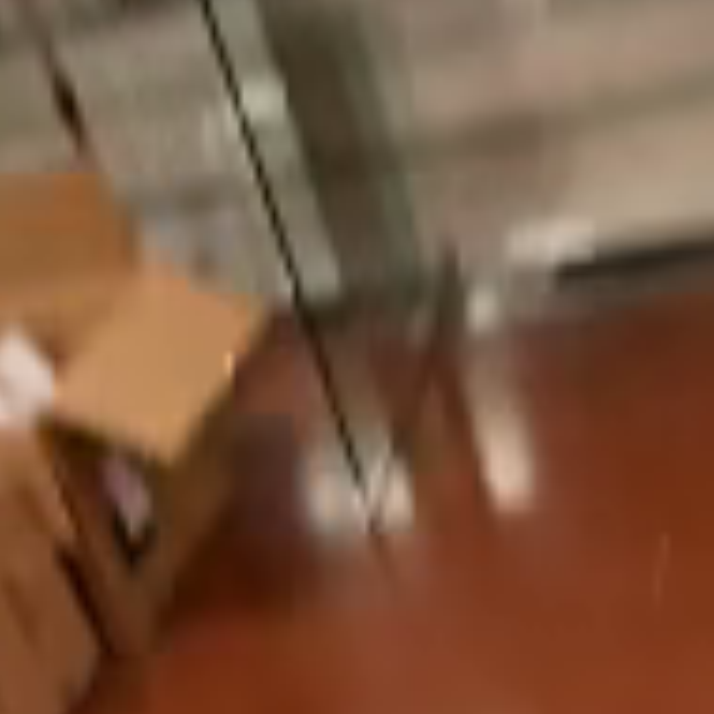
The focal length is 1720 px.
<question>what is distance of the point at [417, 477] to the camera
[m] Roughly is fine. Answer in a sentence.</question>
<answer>As far as I can tell, the point at [417, 477] is 2.4 m from the camera.</answer>
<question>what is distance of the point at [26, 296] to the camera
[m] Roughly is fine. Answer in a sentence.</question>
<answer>As far as I can tell, the point at [26, 296] is 2.5 m from the camera.</answer>
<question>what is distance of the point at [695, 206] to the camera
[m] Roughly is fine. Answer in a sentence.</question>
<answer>As far as I can tell, the point at [695, 206] is 2.8 m from the camera.</answer>
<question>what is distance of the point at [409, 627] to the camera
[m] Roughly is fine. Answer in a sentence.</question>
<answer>As far as I can tell, the point at [409, 627] is 2.1 m from the camera.</answer>
